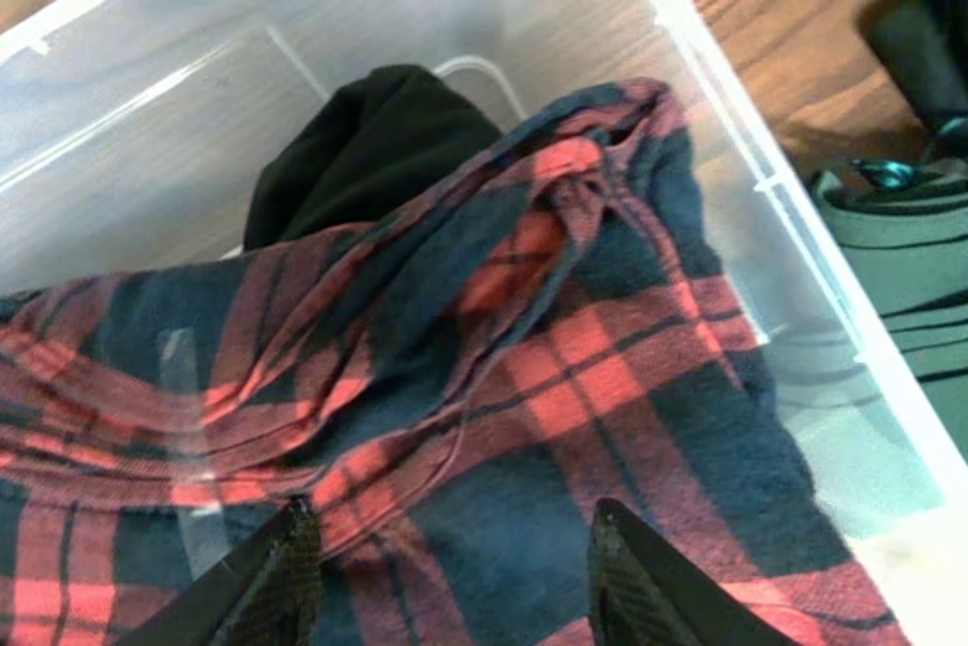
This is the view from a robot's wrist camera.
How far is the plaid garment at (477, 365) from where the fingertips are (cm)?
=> 6.8 centimetres
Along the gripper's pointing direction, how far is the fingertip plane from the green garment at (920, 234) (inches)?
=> 5.2 inches
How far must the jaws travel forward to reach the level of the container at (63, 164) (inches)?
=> 5.2 inches
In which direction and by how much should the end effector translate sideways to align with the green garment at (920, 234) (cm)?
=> right 17.5 centimetres
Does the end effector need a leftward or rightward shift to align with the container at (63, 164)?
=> left
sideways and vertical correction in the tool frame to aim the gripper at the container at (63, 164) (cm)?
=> left 12.9 centimetres, then up 3.4 centimetres
